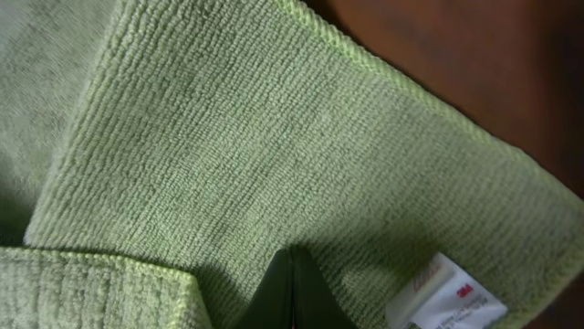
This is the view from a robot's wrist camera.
**Please tell me the depth of the point at (518, 181) as seen from the camera. Roughly is fine.**
8 cm

**From this vantage point, how far off is the point at (282, 83)? Roughly is fine.**
9 cm

**The point at (444, 140): more than 13 cm from the lens or not?**
No

**What's the as-the-crow-flies distance from the point at (435, 210) to the point at (267, 67)? Roughly is fine.**
7 cm

**Could you work out the distance between the point at (224, 260) and the point at (339, 225)? Roughly is fine.**
4 cm

**If I'm looking through this camera, how far away is the point at (224, 260)? Roughly is fine.**
10 cm

**Quick one: depth of the point at (339, 225)? Roughly is fine.**
9 cm

**Depth estimate for the point at (435, 210), please. Roughly is fine.**
9 cm

